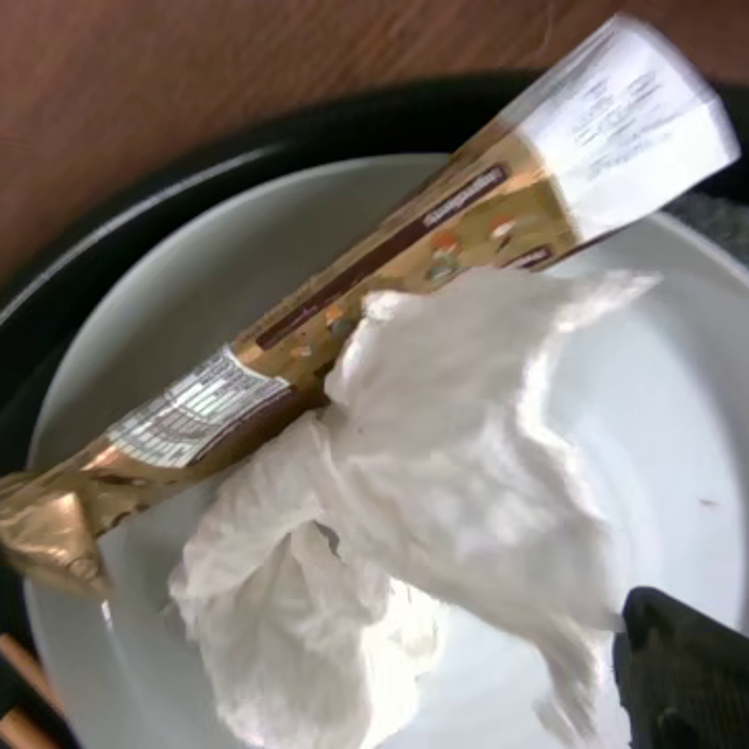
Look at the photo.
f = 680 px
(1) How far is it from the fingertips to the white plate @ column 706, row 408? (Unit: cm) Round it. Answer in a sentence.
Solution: The white plate @ column 706, row 408 lies roughly 10 cm from the fingertips.
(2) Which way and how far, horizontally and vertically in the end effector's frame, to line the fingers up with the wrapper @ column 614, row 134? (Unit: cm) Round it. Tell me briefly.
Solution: It's 5 cm right and 6 cm up.
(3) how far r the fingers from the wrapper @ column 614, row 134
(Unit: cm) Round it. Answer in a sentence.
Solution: The straight-line distance between the gripper tips and the wrapper @ column 614, row 134 is 8 cm.
